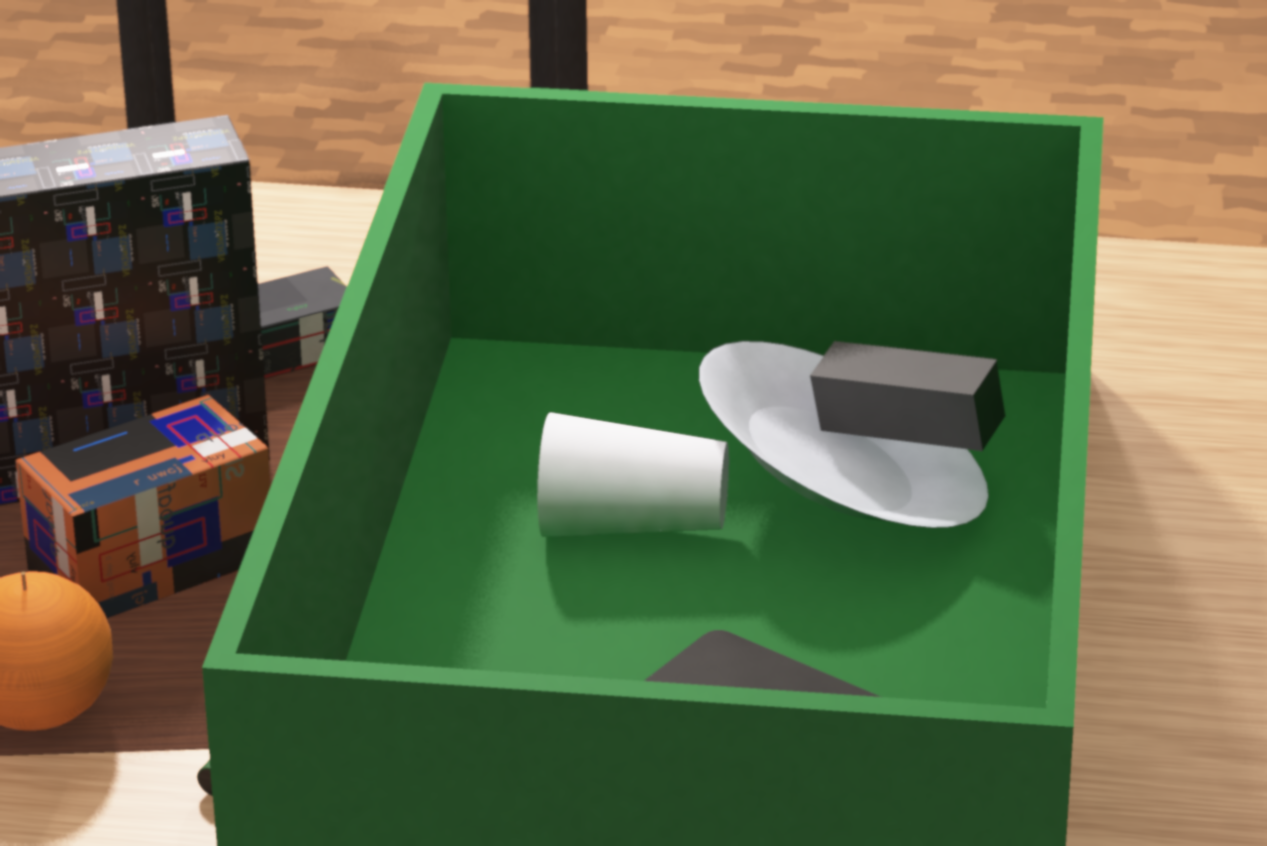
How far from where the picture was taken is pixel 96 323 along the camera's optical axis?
216.7 centimetres

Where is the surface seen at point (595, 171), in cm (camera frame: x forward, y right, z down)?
(228.8, -2.3, -14.9)

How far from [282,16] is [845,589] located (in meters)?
2.166

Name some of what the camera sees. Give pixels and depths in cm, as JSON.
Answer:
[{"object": "box", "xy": [146, 504], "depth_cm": 209.2}, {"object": "block", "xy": [908, 395], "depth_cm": 217.3}]

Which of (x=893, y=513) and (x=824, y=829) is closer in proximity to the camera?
(x=824, y=829)

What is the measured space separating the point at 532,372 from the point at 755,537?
8.76 inches

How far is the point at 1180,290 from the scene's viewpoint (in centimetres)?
241.0

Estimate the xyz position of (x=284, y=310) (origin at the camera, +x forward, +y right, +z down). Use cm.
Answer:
(232.3, -21.0, -6.8)

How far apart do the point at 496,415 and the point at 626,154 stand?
0.172m

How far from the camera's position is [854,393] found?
2.190 m

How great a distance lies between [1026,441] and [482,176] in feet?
1.178

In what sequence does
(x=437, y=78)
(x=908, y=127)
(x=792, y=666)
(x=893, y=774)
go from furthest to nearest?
(x=437, y=78) → (x=908, y=127) → (x=792, y=666) → (x=893, y=774)

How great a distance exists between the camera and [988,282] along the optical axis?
7.527 ft

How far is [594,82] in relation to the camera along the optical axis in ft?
13.212

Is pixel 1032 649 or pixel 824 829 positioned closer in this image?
pixel 824 829

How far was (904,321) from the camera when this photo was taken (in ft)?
7.596

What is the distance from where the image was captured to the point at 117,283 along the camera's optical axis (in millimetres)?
2158

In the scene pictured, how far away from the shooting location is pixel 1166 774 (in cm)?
198.7
